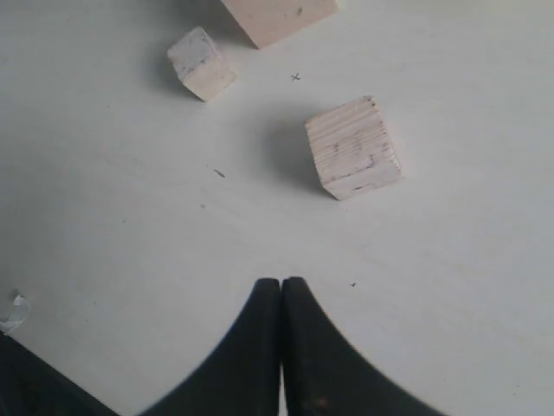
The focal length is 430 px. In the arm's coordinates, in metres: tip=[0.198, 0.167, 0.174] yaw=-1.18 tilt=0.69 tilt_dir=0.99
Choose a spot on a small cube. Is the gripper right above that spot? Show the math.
Small cube: pixel (351, 145)
Spot straight below the gripper: (390, 292)
Offset right in the picture ≈ -0.016 m
Offset up in the picture ≈ 0.095 m
Picture right, in the arm's axes = (cos(yaw), sin(yaw)) = (cos(-1.18), sin(-1.18)) = (0.381, -0.925)
Picture up, in the arm's axes = (-sin(yaw), cos(yaw)) = (0.925, 0.381)
Move = offset right * picture right + offset up * picture up = -0.016 * (0.381, -0.925) + 0.095 * (0.925, 0.381) = (0.082, 0.051) m
Target = tip + move = (0.198, 0.167) + (0.082, 0.051) = (0.280, 0.218) m
Length of the move = sqrt(0.082^2 + 0.051^2) = 0.097 m
Lined up (within 0.02 m)? 0.097 >= 0.02, so no
